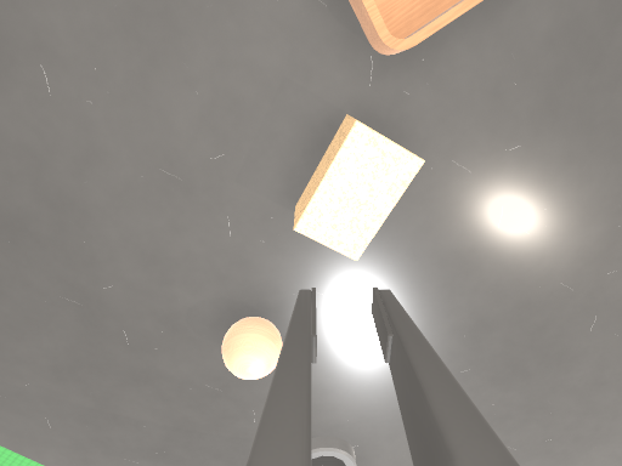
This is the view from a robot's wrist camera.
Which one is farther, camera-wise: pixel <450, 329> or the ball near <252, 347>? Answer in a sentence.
Pixel <450, 329> sits farther back.
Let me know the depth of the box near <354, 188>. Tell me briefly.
11 inches.
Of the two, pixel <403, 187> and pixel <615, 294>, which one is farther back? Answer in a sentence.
Pixel <615, 294> is more distant.
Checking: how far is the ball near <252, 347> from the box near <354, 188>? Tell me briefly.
Around 8 inches.
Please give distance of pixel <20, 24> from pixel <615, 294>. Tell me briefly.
Somewhere around 26 inches.
